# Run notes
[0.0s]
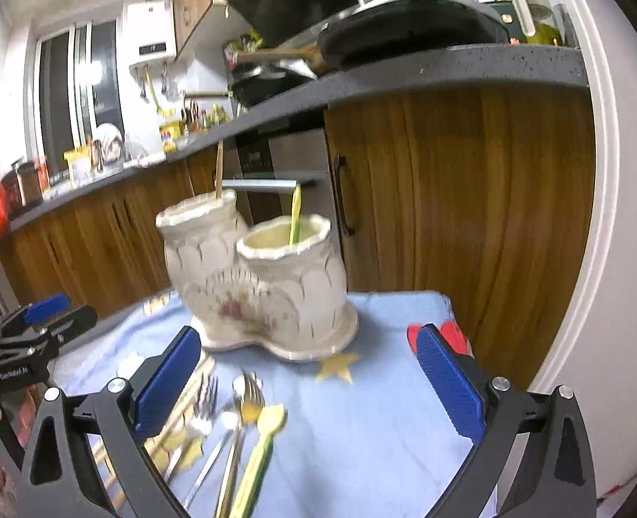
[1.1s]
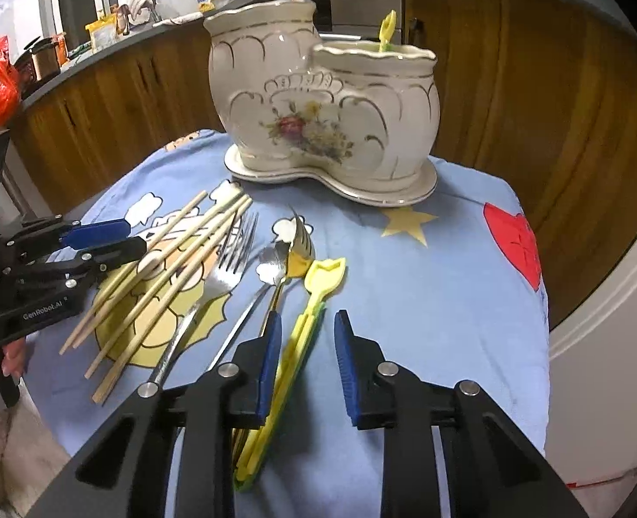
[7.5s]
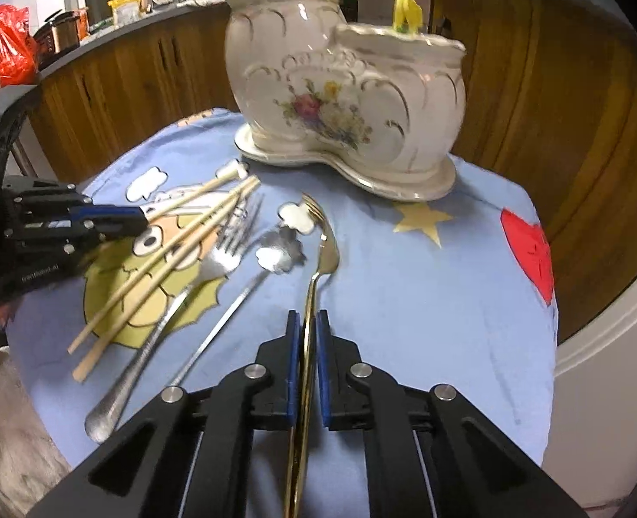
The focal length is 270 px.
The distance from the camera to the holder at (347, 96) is thirteen centimetres.
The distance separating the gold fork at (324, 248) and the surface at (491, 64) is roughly thirty-five centimetres.
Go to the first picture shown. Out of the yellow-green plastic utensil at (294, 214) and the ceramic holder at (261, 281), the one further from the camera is the yellow-green plastic utensil.
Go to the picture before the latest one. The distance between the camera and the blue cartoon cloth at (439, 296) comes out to fifteen centimetres.
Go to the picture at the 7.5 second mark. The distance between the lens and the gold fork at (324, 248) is sixteen centimetres.
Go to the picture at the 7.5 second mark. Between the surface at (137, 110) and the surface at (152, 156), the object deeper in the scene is the surface at (137, 110).
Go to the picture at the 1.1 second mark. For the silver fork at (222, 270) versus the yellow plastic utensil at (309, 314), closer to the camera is the yellow plastic utensil.
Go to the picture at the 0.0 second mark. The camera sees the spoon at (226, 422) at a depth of eighteen centimetres.
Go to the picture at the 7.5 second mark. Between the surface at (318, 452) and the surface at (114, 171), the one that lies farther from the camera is the surface at (114, 171).
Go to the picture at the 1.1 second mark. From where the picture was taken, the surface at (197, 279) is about seventeen centimetres away.
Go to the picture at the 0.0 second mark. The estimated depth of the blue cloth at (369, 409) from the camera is eighteen centimetres.
